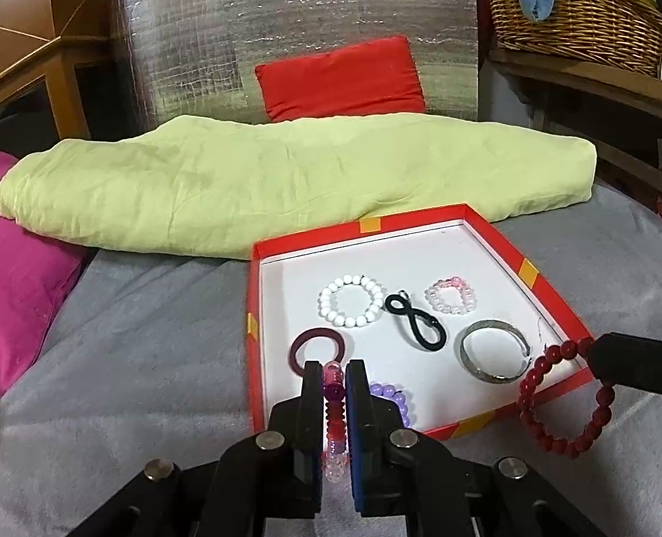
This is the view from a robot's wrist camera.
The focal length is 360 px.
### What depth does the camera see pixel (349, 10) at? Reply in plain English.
The distance from the camera to pixel (349, 10) is 753 millimetres.

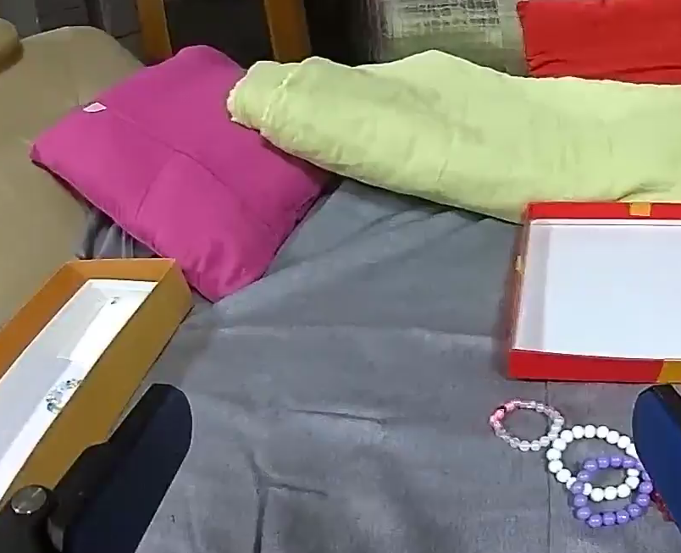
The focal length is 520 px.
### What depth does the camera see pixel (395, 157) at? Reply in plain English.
The distance from the camera to pixel (395, 157) is 602 millimetres.

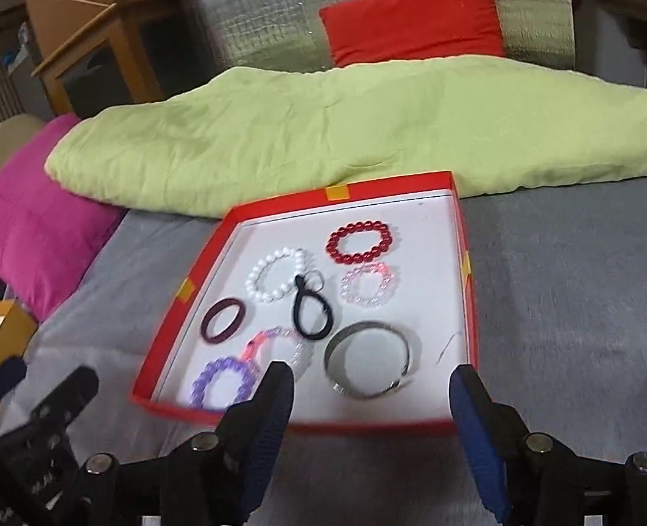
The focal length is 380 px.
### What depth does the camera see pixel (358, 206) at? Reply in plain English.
The distance from the camera to pixel (358, 206) is 405 millimetres.

